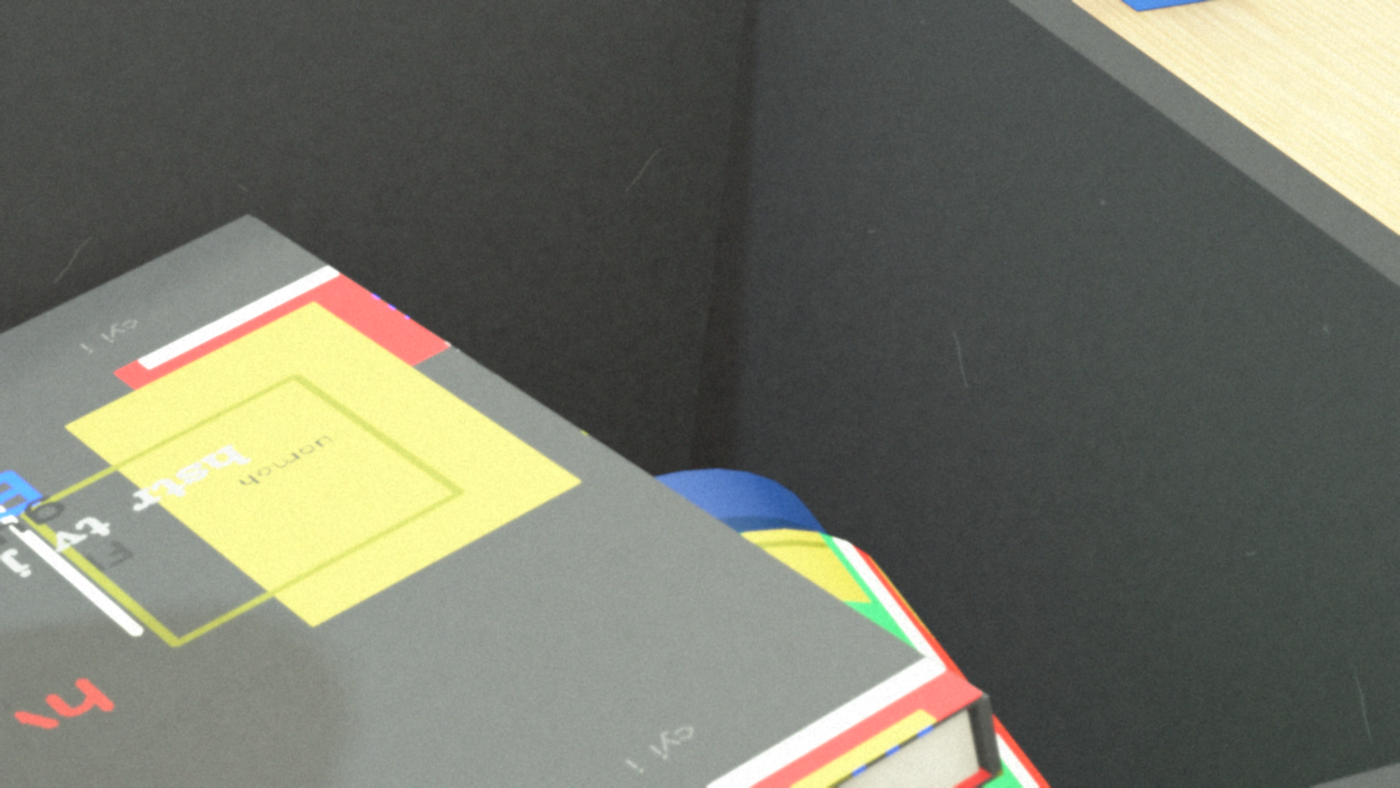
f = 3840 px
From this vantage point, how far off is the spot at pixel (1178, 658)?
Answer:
Approx. 62 centimetres.
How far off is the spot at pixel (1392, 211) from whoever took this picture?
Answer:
Approx. 273 centimetres.
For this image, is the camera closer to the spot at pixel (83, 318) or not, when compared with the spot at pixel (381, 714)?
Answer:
No.
